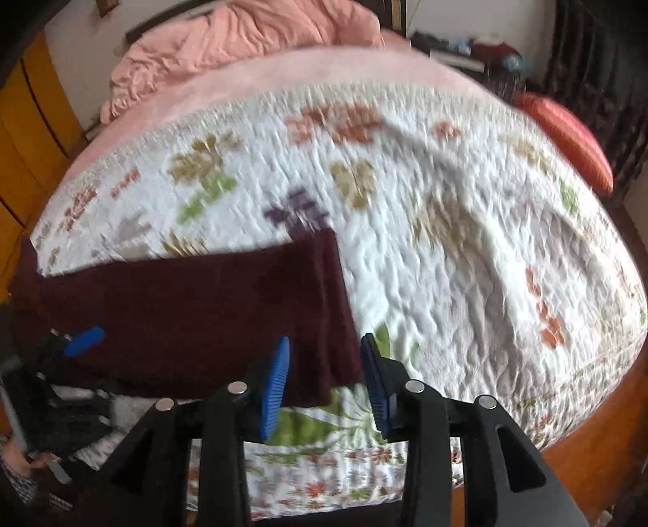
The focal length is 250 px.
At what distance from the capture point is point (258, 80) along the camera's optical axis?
0.522 m

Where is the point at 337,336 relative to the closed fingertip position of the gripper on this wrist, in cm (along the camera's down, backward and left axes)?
(0.8, -5.1, -0.9)

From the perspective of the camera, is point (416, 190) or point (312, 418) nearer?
point (312, 418)

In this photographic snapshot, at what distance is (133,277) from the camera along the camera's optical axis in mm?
226

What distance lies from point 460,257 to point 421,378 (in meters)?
0.116

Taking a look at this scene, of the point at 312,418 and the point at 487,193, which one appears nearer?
the point at 312,418

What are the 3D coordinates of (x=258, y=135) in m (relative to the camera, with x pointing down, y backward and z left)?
(-0.219, -0.334, 0.102)

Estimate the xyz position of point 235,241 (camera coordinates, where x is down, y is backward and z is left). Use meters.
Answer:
(-0.035, -0.239, 0.089)

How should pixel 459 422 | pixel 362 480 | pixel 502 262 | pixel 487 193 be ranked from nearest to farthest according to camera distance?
1. pixel 459 422
2. pixel 362 480
3. pixel 502 262
4. pixel 487 193

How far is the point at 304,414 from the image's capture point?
154mm

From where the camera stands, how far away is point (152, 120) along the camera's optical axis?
0.505 meters

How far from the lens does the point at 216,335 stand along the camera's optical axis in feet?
0.623

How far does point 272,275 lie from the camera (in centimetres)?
21.2

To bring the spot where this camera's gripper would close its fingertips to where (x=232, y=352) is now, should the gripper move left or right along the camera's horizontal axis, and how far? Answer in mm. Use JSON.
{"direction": "left", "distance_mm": 73}

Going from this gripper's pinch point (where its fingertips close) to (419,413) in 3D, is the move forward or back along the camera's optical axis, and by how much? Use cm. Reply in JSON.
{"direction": "back", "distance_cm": 6.6}

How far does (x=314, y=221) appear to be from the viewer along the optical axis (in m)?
0.240

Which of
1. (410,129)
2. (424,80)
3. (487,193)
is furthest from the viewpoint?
(424,80)

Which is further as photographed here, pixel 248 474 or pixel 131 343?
pixel 131 343

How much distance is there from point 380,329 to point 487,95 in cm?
75.1

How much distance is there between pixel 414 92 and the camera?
0.401 m

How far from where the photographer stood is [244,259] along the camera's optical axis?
0.224m

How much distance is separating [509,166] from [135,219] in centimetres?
56.0

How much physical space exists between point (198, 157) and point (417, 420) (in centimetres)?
41.9

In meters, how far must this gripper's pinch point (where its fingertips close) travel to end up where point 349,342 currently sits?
0.051

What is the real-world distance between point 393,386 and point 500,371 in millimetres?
140

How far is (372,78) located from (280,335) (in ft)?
2.016

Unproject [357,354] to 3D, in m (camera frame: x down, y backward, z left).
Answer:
(0.056, -0.171, -0.024)
